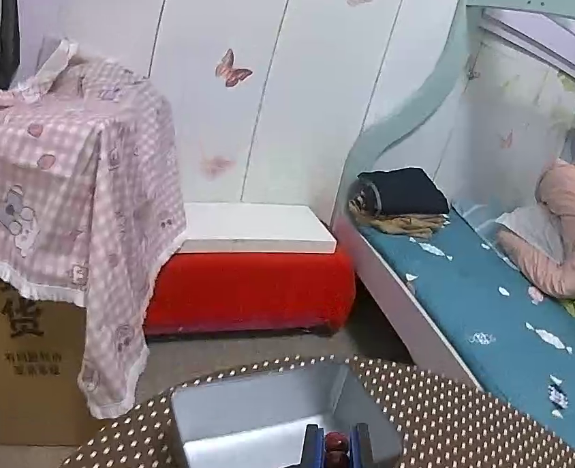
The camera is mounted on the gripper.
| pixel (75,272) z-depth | 0.69 meters. |
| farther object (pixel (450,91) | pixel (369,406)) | Pixel (450,91). |
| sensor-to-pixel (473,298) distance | 1.19 meters. |
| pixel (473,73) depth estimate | 1.57 meters. |
